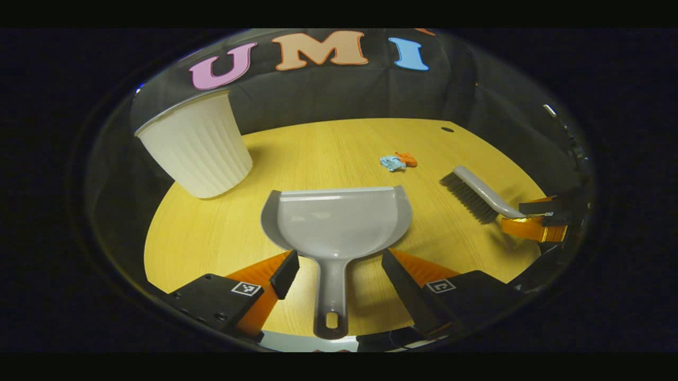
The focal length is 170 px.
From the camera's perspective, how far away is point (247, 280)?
85 millimetres

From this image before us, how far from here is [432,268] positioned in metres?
0.096

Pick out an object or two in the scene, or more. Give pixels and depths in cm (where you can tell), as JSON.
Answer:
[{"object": "white bin", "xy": [195, 147]}, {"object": "gray dustpan", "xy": [337, 222], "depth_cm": 22.2}]

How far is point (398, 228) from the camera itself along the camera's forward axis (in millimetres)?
197

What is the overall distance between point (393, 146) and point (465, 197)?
0.224m

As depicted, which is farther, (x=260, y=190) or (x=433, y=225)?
(x=260, y=190)

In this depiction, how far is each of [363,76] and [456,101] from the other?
481 mm

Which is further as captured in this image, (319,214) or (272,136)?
(272,136)

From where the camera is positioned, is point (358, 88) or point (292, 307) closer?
point (292, 307)

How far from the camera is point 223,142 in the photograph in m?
0.228

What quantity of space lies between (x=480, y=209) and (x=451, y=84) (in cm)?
71.6

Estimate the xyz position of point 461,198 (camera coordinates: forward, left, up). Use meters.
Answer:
(0.226, -0.203, -0.009)

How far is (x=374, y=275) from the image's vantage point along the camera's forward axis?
0.532ft

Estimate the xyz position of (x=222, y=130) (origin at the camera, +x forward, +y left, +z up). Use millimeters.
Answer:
(215, 191, 118)

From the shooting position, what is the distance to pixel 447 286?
6.7 cm

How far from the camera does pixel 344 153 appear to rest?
1.191 ft

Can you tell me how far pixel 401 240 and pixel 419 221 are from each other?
43 millimetres

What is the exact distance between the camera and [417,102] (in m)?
0.544
